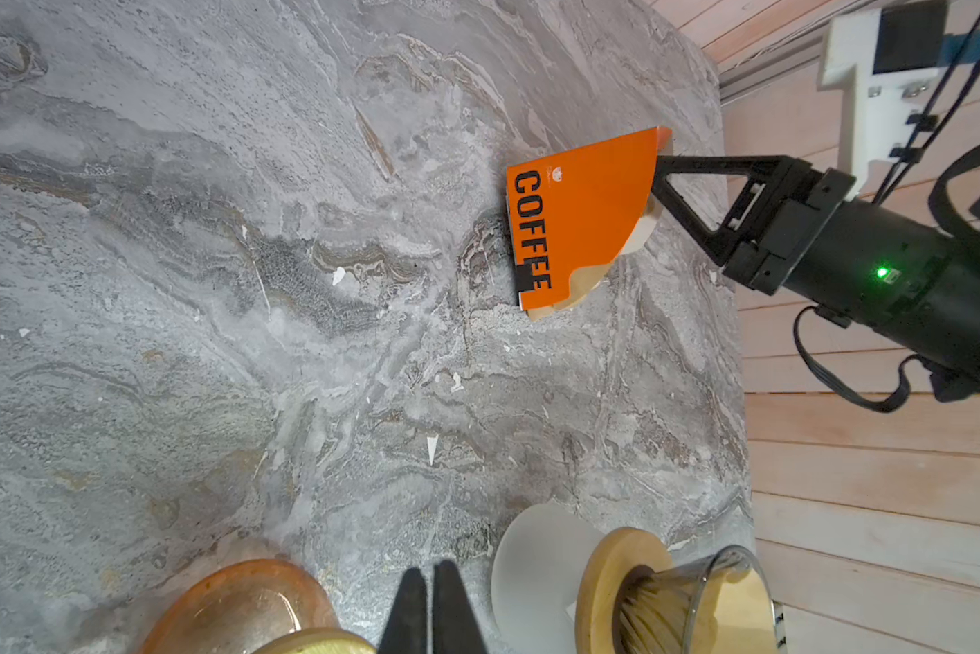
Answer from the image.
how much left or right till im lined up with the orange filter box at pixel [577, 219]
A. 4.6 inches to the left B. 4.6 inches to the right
B. 4.6 inches to the right
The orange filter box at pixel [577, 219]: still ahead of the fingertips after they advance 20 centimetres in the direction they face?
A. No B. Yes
B. Yes
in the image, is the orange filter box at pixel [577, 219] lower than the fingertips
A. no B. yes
A. no
